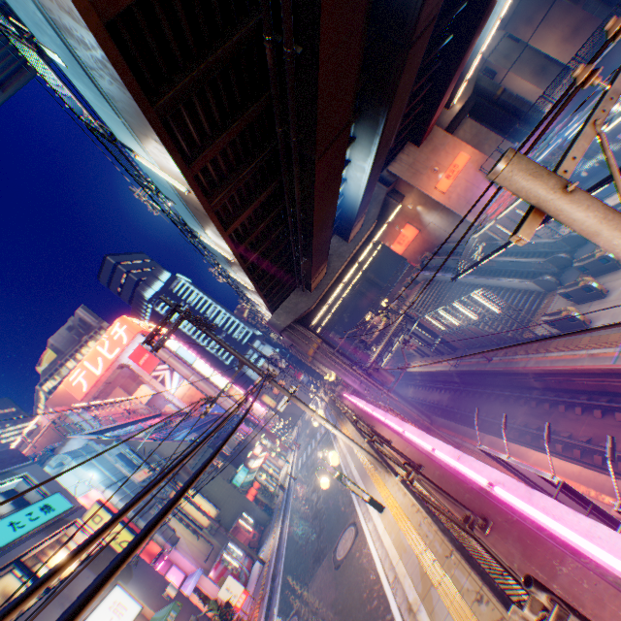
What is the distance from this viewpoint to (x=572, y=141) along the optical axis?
2230 millimetres

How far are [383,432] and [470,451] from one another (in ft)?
36.5

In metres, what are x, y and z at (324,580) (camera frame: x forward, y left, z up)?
(10.08, -0.46, -8.77)

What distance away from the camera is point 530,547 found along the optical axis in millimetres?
3457

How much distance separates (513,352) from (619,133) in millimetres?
14653

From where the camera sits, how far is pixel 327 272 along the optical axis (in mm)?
26328

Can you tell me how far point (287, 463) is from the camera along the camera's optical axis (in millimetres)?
35406

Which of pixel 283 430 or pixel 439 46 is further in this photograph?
pixel 283 430

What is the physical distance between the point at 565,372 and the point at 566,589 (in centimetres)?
1662

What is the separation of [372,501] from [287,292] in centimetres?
1773

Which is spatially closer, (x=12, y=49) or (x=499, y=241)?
(x=12, y=49)

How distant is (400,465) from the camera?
6.54 metres

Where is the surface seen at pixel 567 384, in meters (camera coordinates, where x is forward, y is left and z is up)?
(16.14, -13.34, -3.86)

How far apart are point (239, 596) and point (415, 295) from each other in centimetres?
2548

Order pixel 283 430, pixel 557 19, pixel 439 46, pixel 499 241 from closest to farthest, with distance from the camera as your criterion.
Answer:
pixel 439 46 → pixel 499 241 → pixel 557 19 → pixel 283 430

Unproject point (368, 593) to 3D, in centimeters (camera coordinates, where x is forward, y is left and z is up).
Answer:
(765, -142, -697)

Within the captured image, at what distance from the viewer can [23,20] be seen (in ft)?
17.8

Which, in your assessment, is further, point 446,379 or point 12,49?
point 446,379

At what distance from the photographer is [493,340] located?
2298 centimetres

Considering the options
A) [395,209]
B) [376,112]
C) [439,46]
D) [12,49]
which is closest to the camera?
[376,112]

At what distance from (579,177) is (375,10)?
2103cm

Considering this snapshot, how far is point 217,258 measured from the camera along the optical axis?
16.4 m

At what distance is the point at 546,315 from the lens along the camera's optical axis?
17328 millimetres
